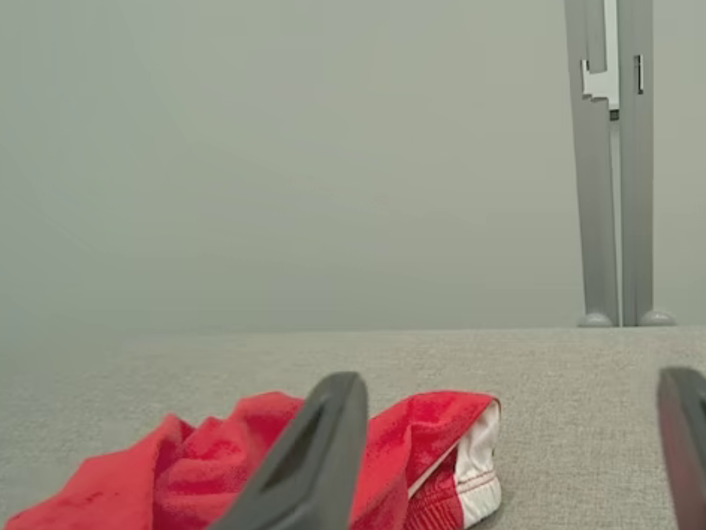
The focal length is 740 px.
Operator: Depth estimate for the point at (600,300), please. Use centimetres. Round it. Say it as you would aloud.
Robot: Seventy-eight centimetres.
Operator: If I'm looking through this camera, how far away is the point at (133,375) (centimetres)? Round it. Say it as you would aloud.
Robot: Fifty-four centimetres.
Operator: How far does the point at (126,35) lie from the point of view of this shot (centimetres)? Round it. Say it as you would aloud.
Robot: Eighty-five centimetres.
